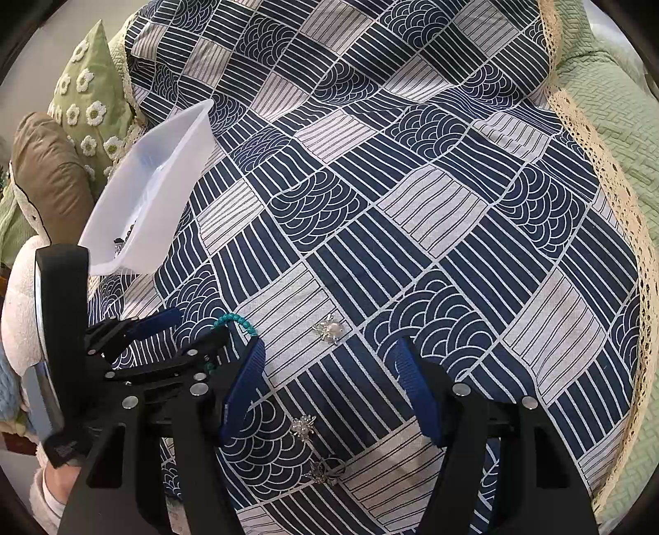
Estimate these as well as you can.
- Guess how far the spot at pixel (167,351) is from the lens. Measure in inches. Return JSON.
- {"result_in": 8.1}
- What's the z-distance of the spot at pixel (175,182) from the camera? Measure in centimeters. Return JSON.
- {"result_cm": 23.9}
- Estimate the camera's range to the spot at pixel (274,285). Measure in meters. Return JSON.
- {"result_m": 0.202}
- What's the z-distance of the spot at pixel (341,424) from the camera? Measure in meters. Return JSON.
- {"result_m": 0.150}
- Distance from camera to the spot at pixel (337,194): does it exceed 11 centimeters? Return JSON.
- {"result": true}
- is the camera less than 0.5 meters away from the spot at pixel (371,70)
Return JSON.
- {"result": true}
